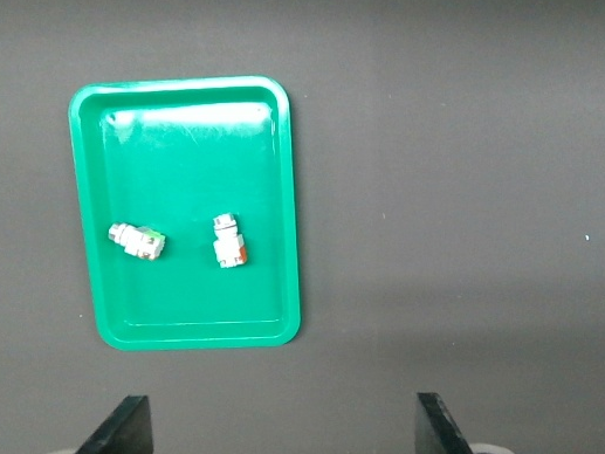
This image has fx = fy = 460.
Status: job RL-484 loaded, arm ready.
Check whether the distance from the camera to pixel column 337, row 270 is below 100 cm.
yes
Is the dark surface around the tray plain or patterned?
Plain, with a few tiny specks
camera to the tray at column 193, row 300 distance pls
(in cm)
60.5 cm
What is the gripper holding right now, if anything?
Nothing
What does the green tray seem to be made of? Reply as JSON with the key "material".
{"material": "plastic"}
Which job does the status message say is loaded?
RL-484
How far does pixel column 75, row 350 lie from the point of view of this shot, in cm?
62.3 cm
